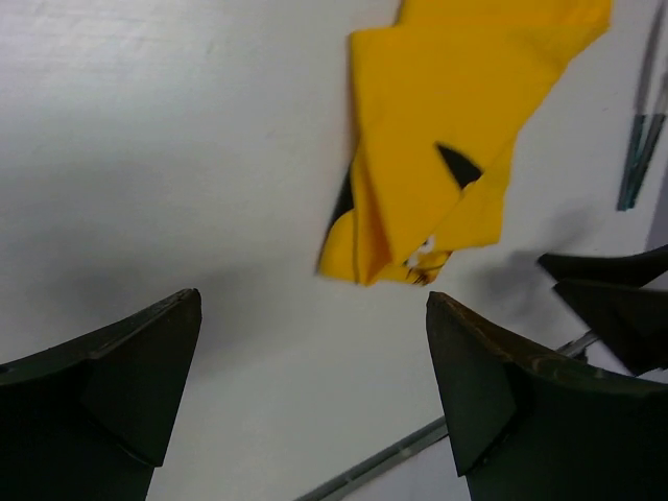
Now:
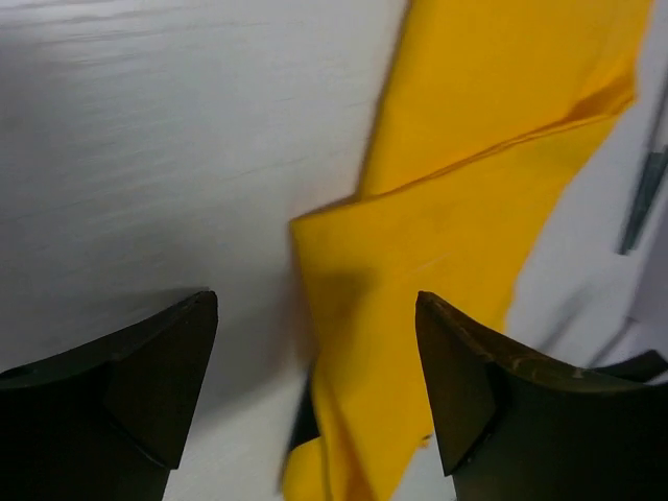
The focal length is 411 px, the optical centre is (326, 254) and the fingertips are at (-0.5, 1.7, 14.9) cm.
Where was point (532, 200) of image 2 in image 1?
[521, 84]
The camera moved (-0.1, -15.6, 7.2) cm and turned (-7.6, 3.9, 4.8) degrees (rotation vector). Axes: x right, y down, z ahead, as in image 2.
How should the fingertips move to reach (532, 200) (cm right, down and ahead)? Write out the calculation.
Same point in image 1: (521, 84)
Lens distortion: small
With the camera's turn undone = (521, 84) rotated by (7.6, -3.9, -4.8) degrees = (482, 7)
Parallax in y = 7 − 200 = -193 px
Pixels from centre = 7 − 254 = -247 px
Depth = (focal length × move down − pixels from centre × move ahead) ÷ parallax = (411 × (-15.6) − (-247) × 7.2) ÷ (-193) = (-6411.6 − (-1778.4)) ÷ (-193) = -4633.2 ÷ (-193) = 24.0 cm
Right of the camera ≈ 12.2 cm
Down from the camera ≈ -3.2 cm
From the fingertips = (right, down, depth) − fingertips = (12.2, -3.2, 24.0) − (-0.5, 1.7, 14.9) = (12.7, -4.9, 9.1) cm
If I closed now, would that point be between the fingertips? no
